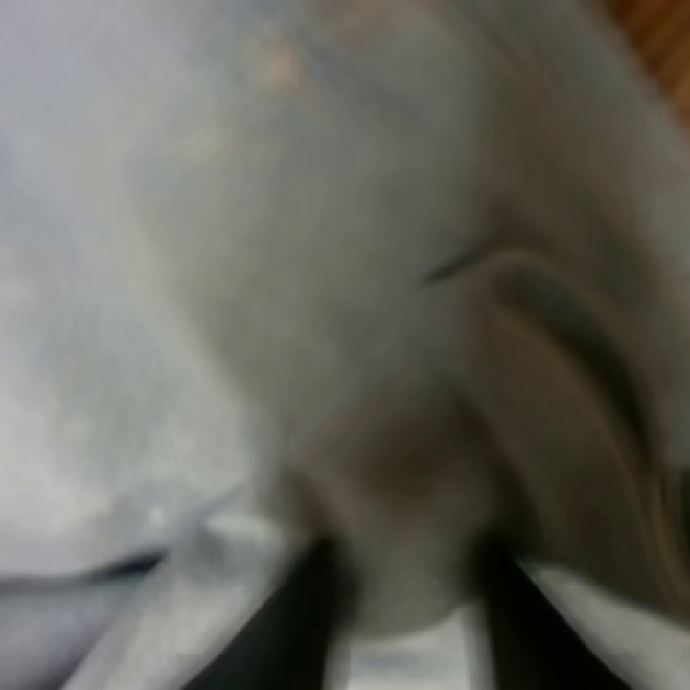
| left-right and up-down from the tool axis to the pale fabric near (432, 441) | Right by 0.2 inches, up by 0.8 inches |
